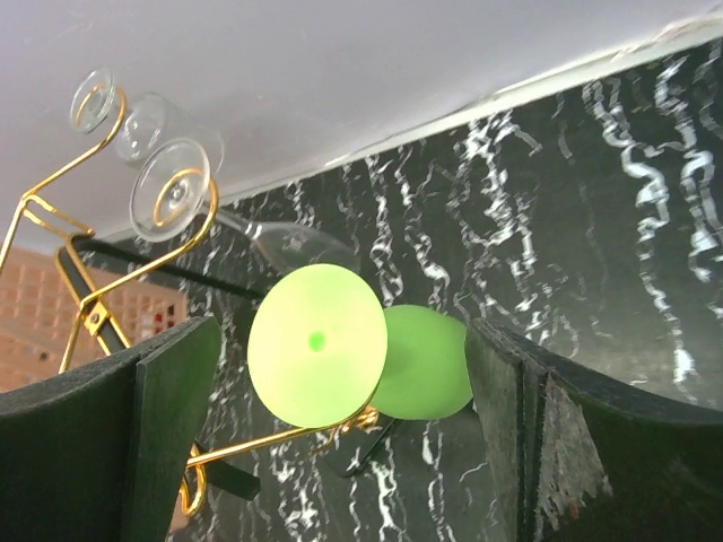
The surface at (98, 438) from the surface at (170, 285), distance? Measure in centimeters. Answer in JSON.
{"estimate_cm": 67.0}
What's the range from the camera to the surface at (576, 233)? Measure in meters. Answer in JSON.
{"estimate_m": 0.435}
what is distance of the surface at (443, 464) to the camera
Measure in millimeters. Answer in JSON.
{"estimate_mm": 439}
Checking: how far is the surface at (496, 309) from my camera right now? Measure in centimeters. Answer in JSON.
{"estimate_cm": 45.3}
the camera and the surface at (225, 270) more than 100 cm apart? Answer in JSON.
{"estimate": false}
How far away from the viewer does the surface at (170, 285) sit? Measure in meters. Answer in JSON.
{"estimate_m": 0.700}
